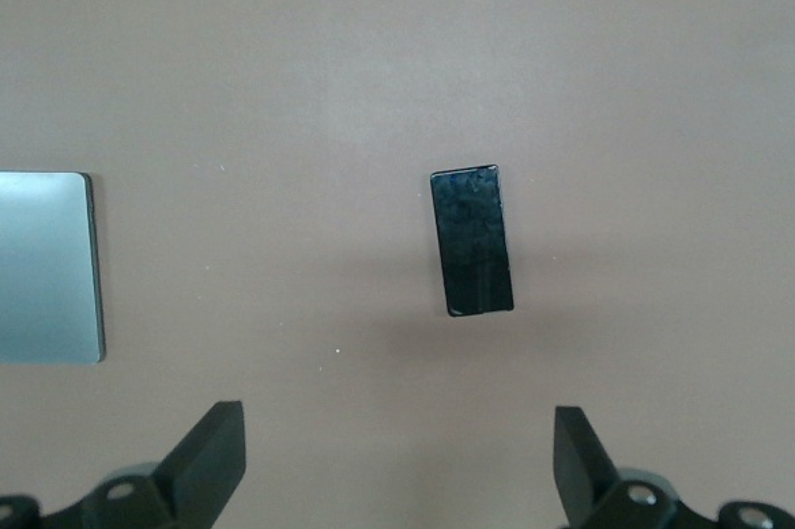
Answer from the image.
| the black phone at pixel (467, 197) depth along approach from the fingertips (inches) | 16 |
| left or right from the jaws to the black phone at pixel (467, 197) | right |
